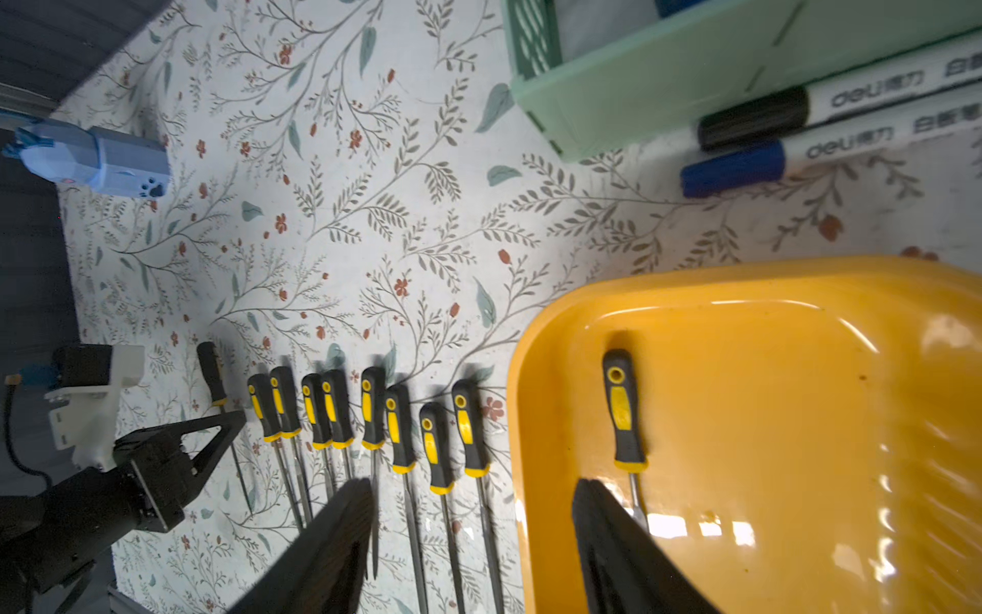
Q1. how far r the fingers from the mint-green book organiser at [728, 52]
Roughly is fine.
A1. About 16 cm from the mint-green book organiser.

